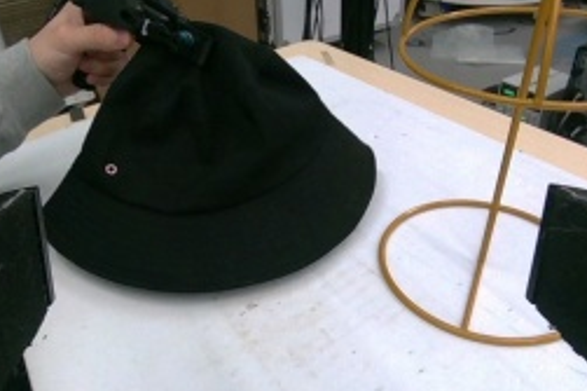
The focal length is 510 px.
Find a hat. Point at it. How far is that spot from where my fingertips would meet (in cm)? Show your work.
Where the fingertips would meet: pixel (273, 214), depth ≈ 11.2 cm
Hat: pixel (216, 165), depth ≈ 43.6 cm
Forward = object depth − fingertip depth = 43.6 − 11.2 = 32.4 cm
Right of the fingertips ≈ -2.3 cm
Down from the fingertips ≈ -2.3 cm
Straight-line distance = √(forward² + right² + down²) = √(32.4² + (-2.3)² + (-2.3)²) = 32.6 cm
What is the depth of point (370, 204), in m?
0.479
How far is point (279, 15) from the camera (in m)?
2.164
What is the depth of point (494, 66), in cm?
239.4
